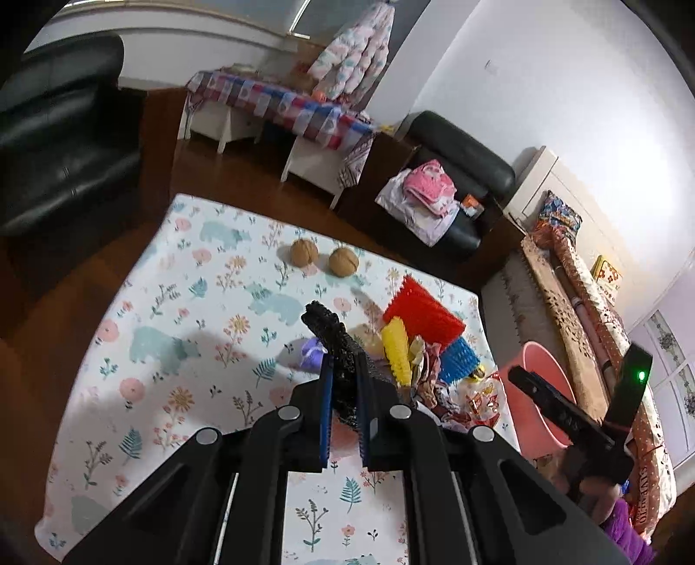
Pixel (359, 73) is at a depth of 4 ft.
Pixel (378, 110) has a depth from the camera of 5 ft.
The estimated depth of pixel (121, 274) from the camera is 2 ft.
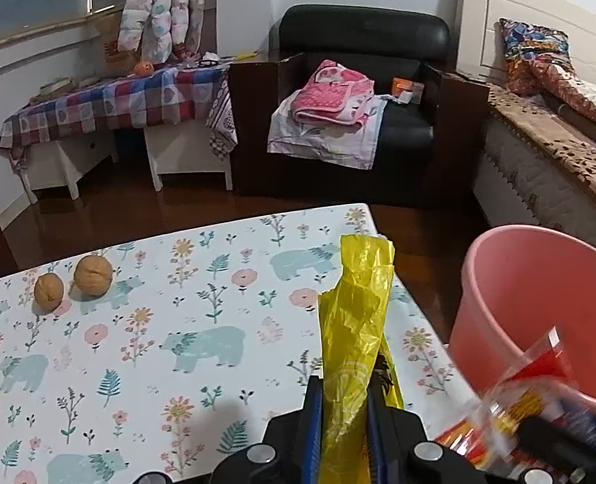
Pixel (327, 59) is at a depth of 5 ft.
Pixel (364, 16) has a depth from the camera of 5 ft.
The estimated depth of pixel (189, 192) from the camera is 5 ft.
